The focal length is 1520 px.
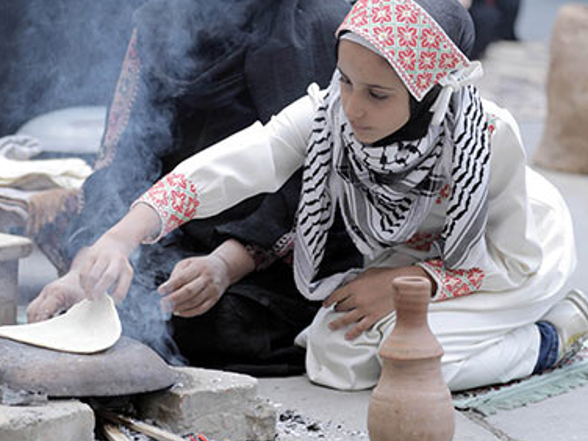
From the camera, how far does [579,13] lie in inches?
258

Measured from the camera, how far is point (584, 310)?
3708 mm

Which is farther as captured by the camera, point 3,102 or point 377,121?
point 3,102

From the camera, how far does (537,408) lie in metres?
3.39

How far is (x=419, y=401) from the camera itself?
2.79 metres

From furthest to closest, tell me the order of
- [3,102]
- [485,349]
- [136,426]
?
[3,102] > [485,349] > [136,426]

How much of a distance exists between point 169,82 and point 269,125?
15.8 inches

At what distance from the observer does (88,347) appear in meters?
2.87

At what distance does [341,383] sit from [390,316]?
0.19 meters

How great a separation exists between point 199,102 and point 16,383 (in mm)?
1152

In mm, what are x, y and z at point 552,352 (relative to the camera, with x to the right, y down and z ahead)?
(609, 311, 3640)

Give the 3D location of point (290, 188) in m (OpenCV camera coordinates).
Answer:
(-0.01, -0.08, 3.58)

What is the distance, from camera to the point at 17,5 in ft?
16.1

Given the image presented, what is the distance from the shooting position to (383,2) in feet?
9.96

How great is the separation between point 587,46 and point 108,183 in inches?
128

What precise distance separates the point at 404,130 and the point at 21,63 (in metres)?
2.11

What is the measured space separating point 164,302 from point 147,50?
65 centimetres

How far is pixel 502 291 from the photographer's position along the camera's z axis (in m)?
3.49

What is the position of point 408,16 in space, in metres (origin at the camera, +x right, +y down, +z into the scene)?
(0.23, -0.41, 3.03)

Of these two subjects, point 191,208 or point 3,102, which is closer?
point 191,208

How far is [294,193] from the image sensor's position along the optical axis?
11.8 feet

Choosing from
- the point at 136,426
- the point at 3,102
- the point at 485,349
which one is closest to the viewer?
the point at 136,426

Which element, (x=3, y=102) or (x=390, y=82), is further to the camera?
(x=3, y=102)
